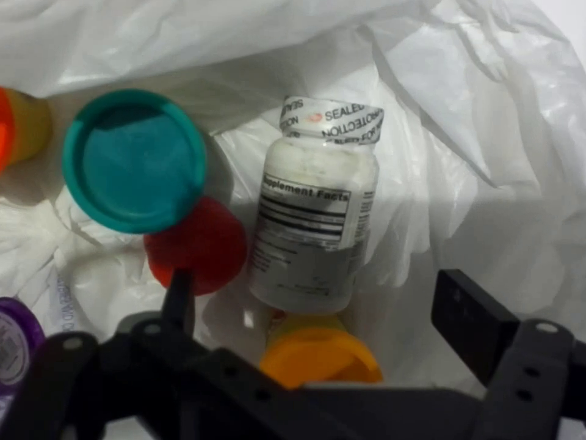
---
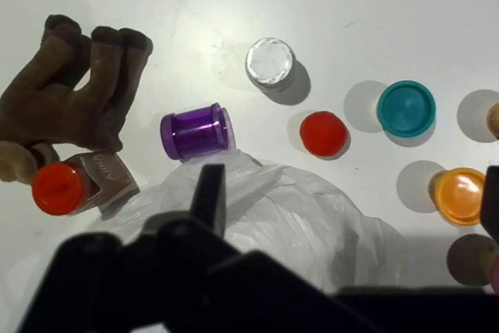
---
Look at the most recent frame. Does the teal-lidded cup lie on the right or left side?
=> right
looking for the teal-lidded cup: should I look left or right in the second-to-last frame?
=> left
